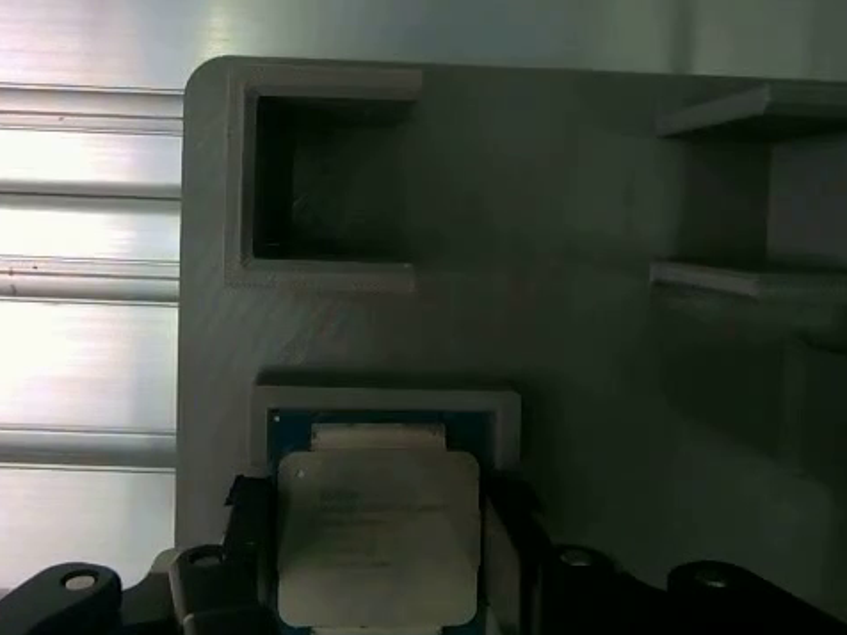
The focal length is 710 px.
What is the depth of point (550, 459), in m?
0.162
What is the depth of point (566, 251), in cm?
16.0
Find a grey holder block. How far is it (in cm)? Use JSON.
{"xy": [303, 214], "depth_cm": 15.8}
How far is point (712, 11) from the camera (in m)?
0.164
